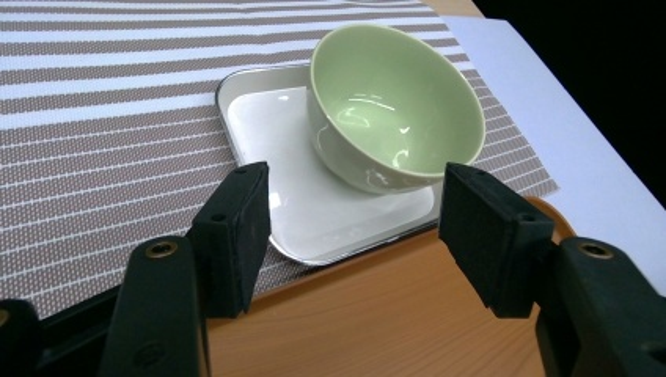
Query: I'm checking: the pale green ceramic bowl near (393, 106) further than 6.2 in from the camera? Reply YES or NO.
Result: YES.
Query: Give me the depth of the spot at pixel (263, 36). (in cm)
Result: Estimated at 29.4 cm.
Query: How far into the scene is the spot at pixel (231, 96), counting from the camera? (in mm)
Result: 245 mm.
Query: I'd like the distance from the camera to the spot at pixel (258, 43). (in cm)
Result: Depth: 28.9 cm.
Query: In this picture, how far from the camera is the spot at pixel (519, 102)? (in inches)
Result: Approximately 14.6 in.
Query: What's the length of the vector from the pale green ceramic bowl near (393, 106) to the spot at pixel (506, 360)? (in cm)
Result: Approximately 19.5 cm.
